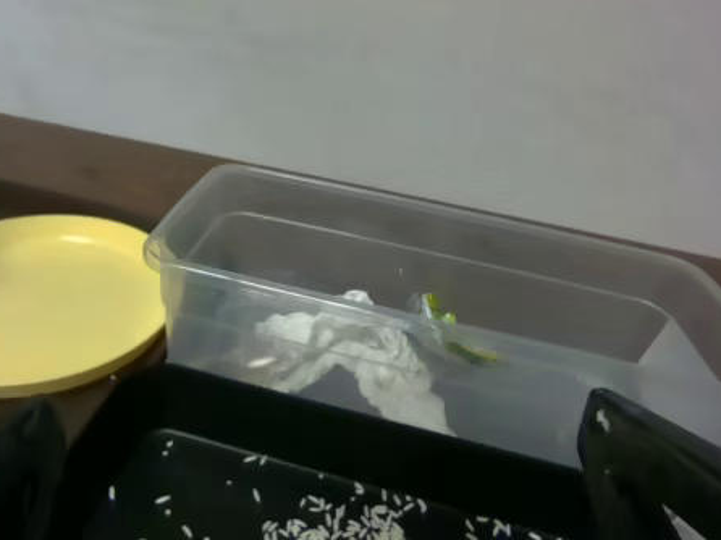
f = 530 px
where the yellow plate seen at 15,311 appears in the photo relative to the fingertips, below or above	above
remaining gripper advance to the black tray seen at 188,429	14.3 cm
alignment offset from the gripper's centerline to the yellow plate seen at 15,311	left by 19.7 cm, then down by 11.1 cm
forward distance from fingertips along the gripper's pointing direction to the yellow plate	22.3 cm
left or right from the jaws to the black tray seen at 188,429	left
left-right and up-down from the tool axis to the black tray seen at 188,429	left by 6.7 cm, then down by 13.5 cm
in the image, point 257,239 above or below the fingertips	above
